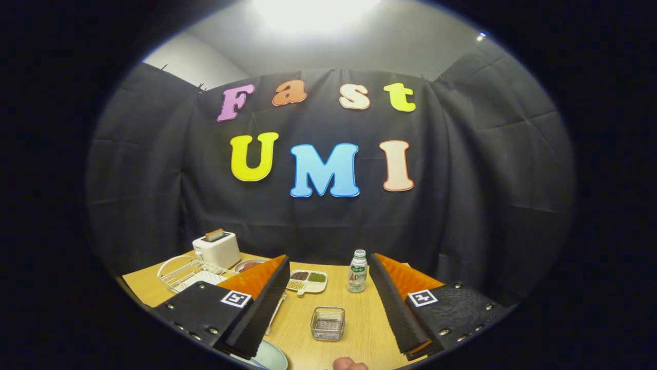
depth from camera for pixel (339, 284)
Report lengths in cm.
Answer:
56.5 centimetres
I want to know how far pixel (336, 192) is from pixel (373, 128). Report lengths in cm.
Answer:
44.5 centimetres
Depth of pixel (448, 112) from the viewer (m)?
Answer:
0.719 metres
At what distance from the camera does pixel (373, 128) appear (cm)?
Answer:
82.6 centimetres
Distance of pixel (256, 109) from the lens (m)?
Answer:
0.835 metres
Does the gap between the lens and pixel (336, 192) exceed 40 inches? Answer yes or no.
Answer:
no
